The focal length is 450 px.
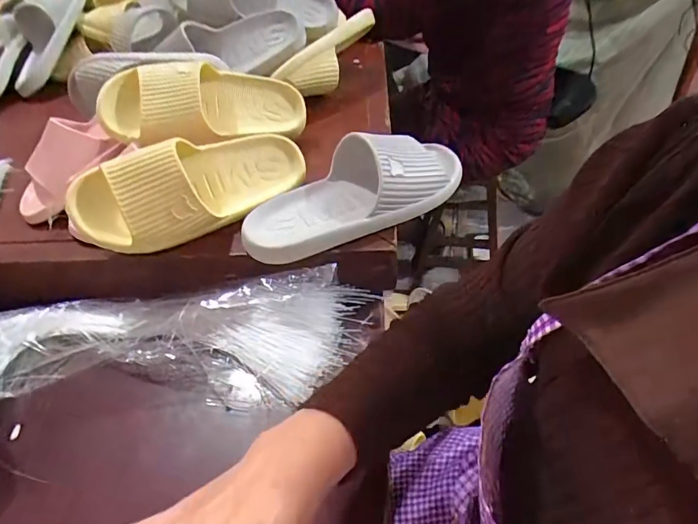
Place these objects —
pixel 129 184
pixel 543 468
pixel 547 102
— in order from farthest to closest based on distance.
1. pixel 547 102
2. pixel 129 184
3. pixel 543 468

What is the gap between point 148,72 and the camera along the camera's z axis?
52.8 cm

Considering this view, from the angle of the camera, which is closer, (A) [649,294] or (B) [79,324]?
(A) [649,294]

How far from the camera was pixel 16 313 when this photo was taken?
0.49m

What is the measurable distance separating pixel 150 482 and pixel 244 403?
10.2 centimetres

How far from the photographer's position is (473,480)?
1.689 ft

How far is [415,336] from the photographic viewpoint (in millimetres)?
377

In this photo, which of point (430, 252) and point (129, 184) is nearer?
point (129, 184)

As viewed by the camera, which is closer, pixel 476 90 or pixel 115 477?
pixel 115 477

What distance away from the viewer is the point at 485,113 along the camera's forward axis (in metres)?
1.02

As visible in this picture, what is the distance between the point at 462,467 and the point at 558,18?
93.4cm

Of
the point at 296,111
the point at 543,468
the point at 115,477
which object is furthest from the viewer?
the point at 296,111

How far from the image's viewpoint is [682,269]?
0.18m

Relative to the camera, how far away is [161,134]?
20.55 inches

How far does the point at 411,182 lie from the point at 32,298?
481mm

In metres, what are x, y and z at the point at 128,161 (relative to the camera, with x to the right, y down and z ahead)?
(-0.220, -0.101, 0.448)

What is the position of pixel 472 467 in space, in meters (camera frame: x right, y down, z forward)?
(0.143, 0.238, 0.520)

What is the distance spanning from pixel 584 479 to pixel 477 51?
2.232 feet

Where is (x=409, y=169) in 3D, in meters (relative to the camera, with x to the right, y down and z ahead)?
(0.066, -0.101, 0.490)

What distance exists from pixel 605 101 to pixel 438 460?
4.292 ft

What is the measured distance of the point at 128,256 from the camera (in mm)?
480

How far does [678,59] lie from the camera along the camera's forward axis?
139.5cm

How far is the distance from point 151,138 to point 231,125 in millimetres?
115
